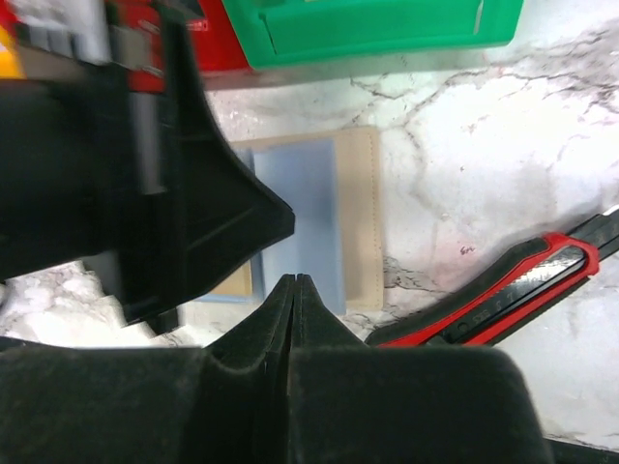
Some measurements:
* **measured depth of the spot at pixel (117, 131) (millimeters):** 97
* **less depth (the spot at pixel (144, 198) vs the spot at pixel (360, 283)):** spot at pixel (144, 198)
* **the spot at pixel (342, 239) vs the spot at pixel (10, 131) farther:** spot at pixel (342, 239)
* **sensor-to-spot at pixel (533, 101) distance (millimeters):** 186
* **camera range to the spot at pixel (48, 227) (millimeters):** 100
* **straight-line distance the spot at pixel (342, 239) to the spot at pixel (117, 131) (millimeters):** 146
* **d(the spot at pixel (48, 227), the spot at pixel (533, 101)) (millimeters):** 209
